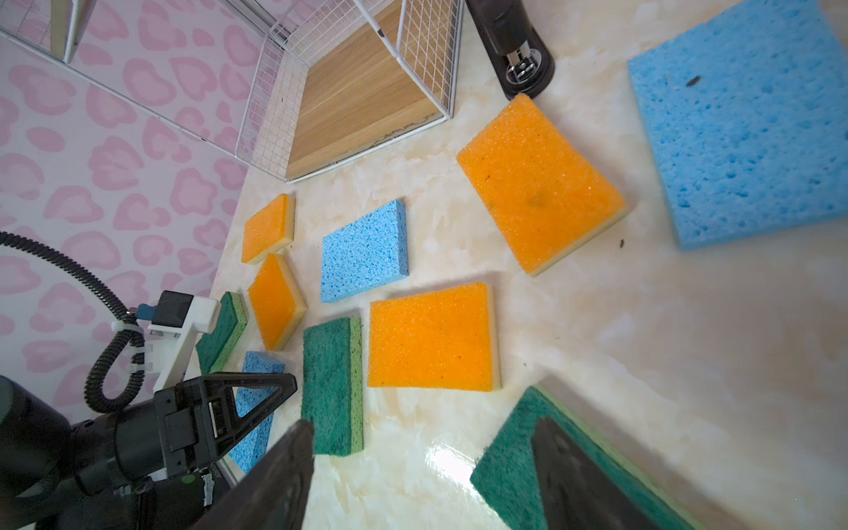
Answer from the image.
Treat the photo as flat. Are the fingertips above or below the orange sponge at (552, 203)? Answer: below
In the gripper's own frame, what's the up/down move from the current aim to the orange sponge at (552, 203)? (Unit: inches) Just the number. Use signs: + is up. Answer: 1.4
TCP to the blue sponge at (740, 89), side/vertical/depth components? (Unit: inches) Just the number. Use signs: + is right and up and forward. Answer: 6.7, 3.8, 4.5
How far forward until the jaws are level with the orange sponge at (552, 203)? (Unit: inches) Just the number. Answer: 5.1
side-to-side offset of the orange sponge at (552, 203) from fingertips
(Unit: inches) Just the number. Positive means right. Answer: 3.5
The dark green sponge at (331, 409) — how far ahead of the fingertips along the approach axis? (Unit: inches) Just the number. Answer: 5.3
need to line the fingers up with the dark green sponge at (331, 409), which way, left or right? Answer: left
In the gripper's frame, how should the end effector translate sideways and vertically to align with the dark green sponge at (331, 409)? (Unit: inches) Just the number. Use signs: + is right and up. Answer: -3.3, -6.0
